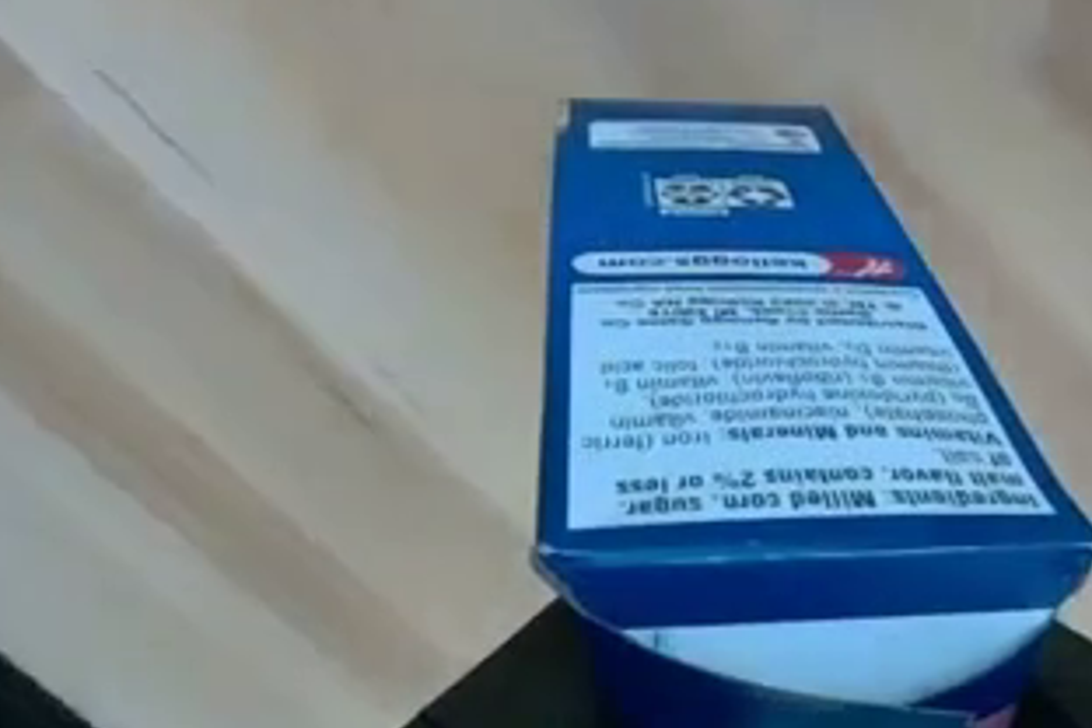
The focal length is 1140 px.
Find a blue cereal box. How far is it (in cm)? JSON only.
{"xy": [820, 537], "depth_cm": 8.1}
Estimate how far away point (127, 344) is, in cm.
28.5
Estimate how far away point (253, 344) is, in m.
0.282
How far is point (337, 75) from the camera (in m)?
0.258
